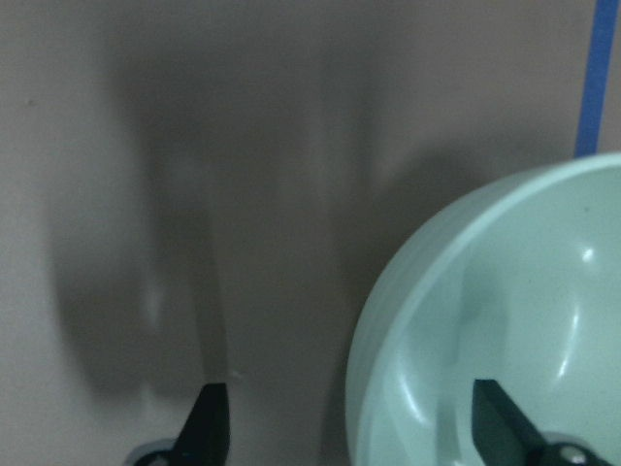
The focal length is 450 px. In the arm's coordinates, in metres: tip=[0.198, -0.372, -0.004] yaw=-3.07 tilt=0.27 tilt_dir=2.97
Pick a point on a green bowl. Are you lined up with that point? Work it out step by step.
Green bowl: at (501, 291)
Spot straight below the gripper: (344, 391)
Error right in the image ≈ 0.058 m
Error up in the image ≈ 0.034 m
Image right, in the arm's axes = (cos(yaw), sin(yaw)) = (cos(-3.07), sin(-3.07)) = (-0.997, -0.072)
Image up, in the arm's axes = (-sin(yaw), cos(yaw)) = (0.072, -0.997)
Move = error right × image right + error up × image up = 0.058 × (-0.997, -0.072) + 0.034 × (0.072, -0.997) = (-0.055, -0.038) m
Target = tip + move = (0.198, -0.372) + (-0.055, -0.038) = (0.143, -0.410) m
Length of the move = √((-0.055)² + (-0.038)²) = 0.067 m
Lined up (within 0.02 m)? 0.067 ≥ 0.02, so no
